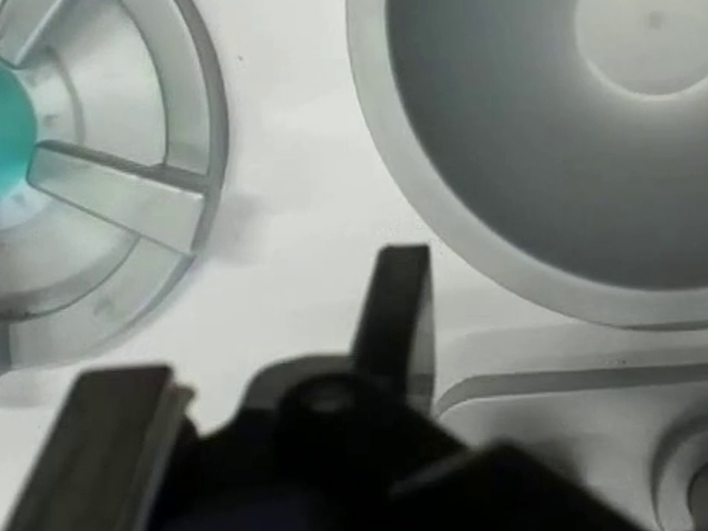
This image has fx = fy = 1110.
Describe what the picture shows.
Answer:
A dark gripper reaches over a white surface with a round grey spoked object with a teal center on the left, a large round grey bowl-like basin at the upper right, and a grey recessed tray-like shape at the lower right.
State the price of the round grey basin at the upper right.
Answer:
The photo can't tell me its price.
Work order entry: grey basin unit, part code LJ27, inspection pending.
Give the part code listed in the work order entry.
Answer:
LJ27
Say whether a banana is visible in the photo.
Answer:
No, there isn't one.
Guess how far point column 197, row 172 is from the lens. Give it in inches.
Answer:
11.7
